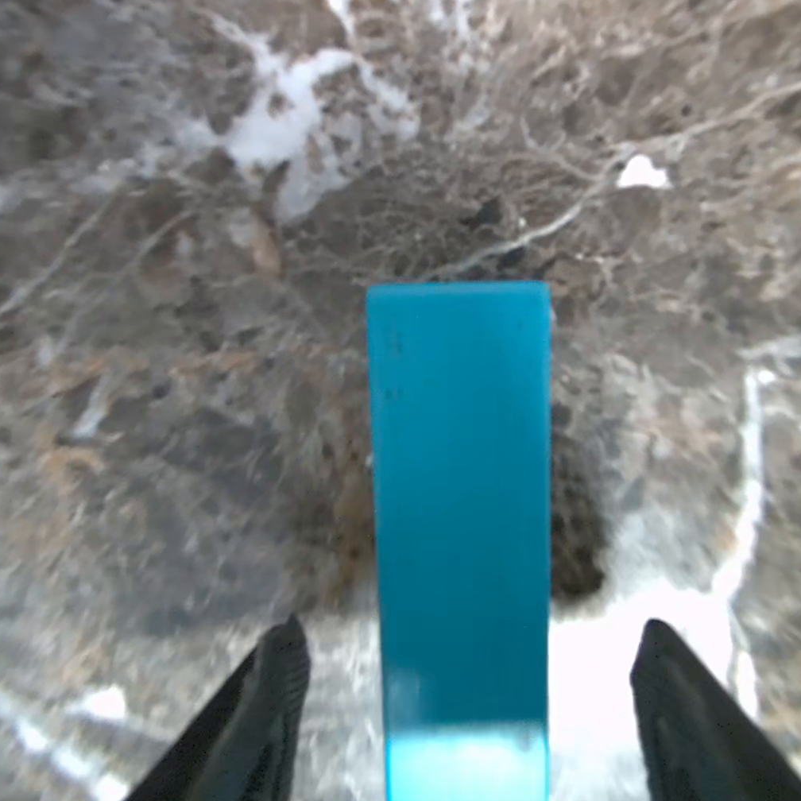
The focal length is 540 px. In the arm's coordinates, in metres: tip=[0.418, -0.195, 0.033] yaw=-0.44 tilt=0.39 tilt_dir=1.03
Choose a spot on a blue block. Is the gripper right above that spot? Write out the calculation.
Blue block: at (460, 498)
Where the gripper would land: (460, 644)
Gap right in the picture ≈ -0.001 m
Gap up in the picture ≈ 0.027 m
Picture right, in the arm's axes = (cos(yaw), sin(yaw)) = (cos(-0.44), sin(-0.44)) = (0.905, -0.426)
Picture up, in the arm's axes = (-sin(yaw), cos(yaw)) = (0.426, 0.905)
Move = gap right * picture right + gap up * picture up = -0.001 * (0.905, -0.426) + 0.027 * (0.426, 0.905) = (0.011, 0.025) m
Goal = tip + move = (0.418, -0.195) + (0.011, 0.025) = (0.429, -0.170) m
Length of the move = sqrt(0.011^2 + 0.025^2) = 0.027 m
Lined up (within 0.02 m)? 0.027 >= 0.02, so no
